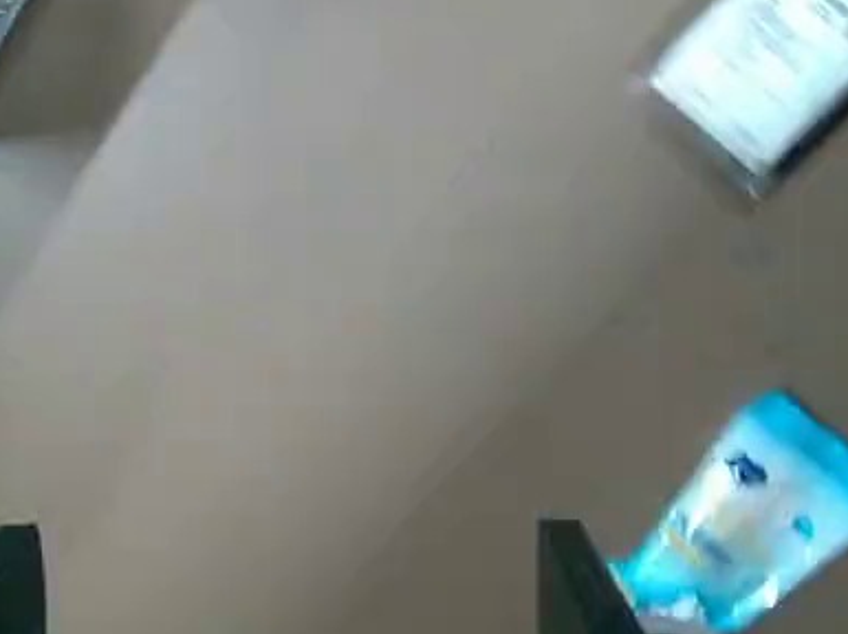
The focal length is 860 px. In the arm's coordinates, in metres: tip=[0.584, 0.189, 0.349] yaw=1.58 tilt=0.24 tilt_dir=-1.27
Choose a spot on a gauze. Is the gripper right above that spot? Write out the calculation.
Gauze: pixel (794, 40)
Going straight down, the gripper lands at: (471, 218)
Gap right in the picture ≈ 0.155 m
Gap up in the picture ≈ 0.096 m
Picture right, in the arm's axes = (cos(yaw), sin(yaw)) = (cos(1.58), sin(1.58)) = (-0.009, 1.000)
Picture up, in the arm's axes = (-sin(yaw), cos(yaw)) = (-1.000, -0.009)
Move = gap right * picture right + gap up * picture up = 0.155 * (-0.009, 1.000) + 0.096 * (-1.000, -0.009) = (-0.097, 0.154) m
New position = tip + move = (0.584, 0.189) + (-0.097, 0.154) = (0.487, 0.343) m
Length of the move = sqrt((-0.097)^2 + 0.154^2) = 0.182 m
Lined up (within 0.02 m)? 0.182 >= 0.02, so no
